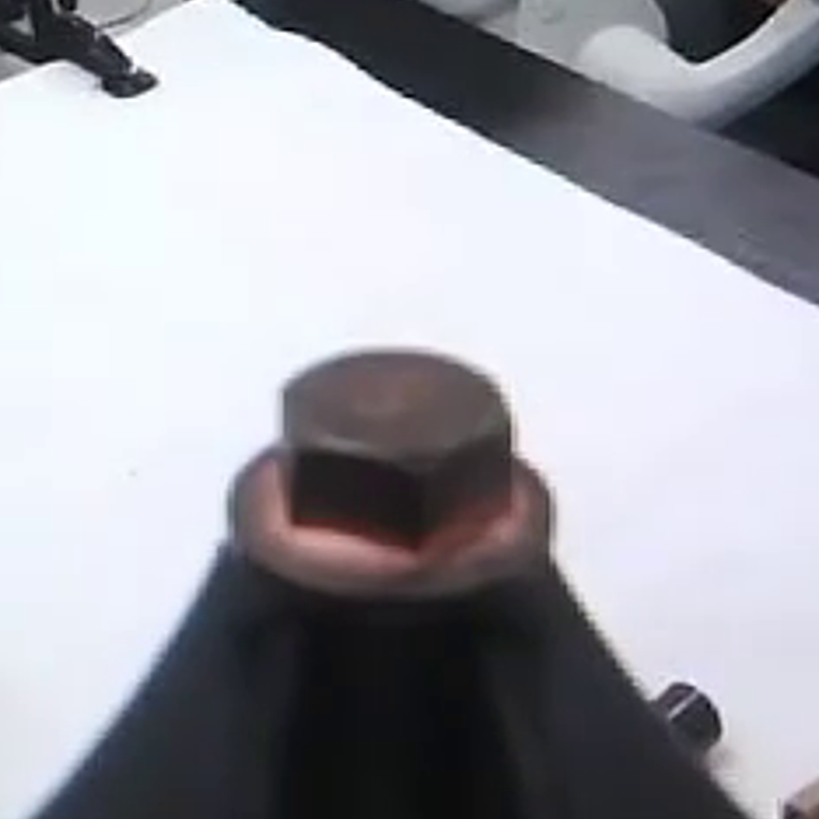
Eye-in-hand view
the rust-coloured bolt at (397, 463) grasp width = 1.5 centimetres
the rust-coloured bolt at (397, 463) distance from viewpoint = 10.1 centimetres
